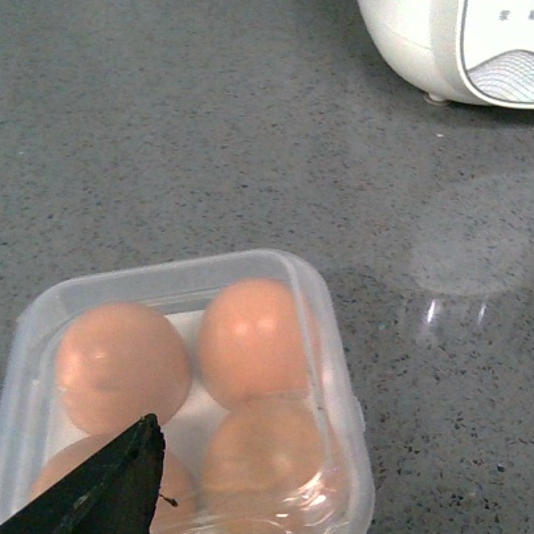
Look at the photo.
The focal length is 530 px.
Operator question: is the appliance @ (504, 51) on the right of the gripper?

yes

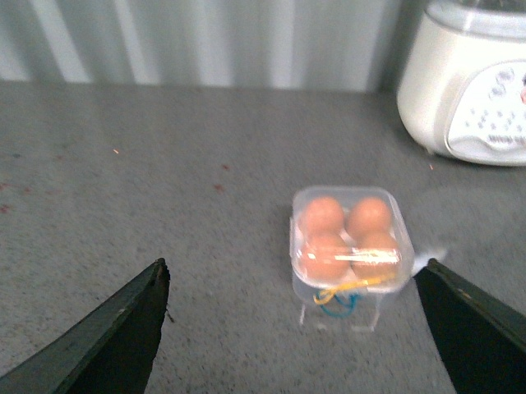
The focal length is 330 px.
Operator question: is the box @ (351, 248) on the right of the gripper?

yes

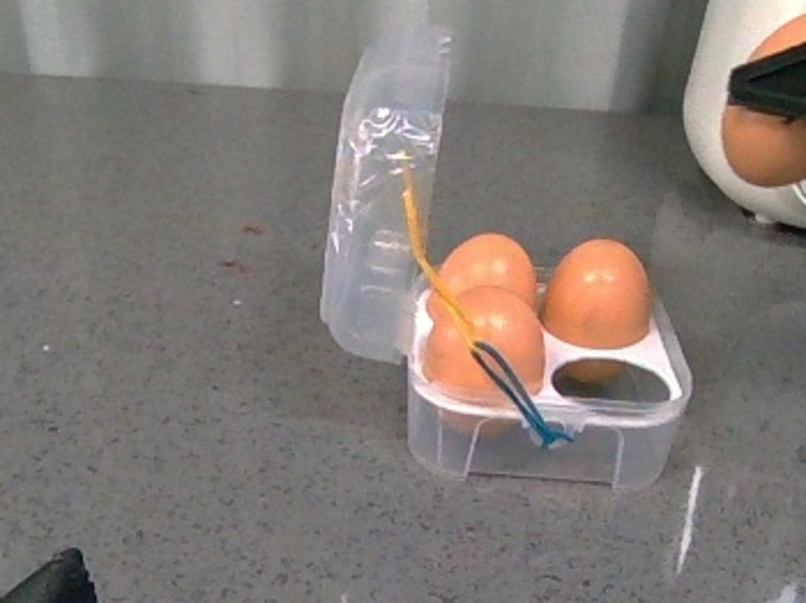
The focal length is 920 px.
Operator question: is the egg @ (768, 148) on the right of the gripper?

yes

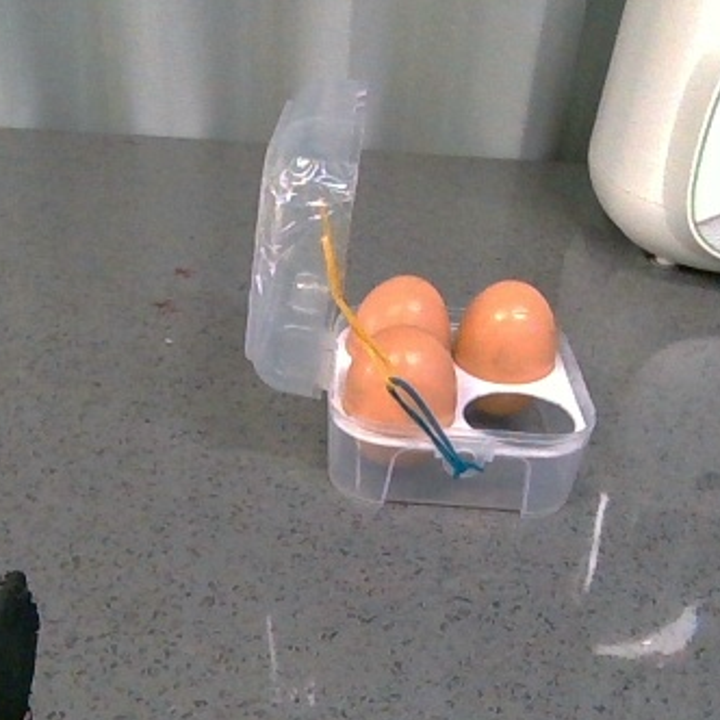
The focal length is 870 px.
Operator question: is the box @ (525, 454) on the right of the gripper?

yes

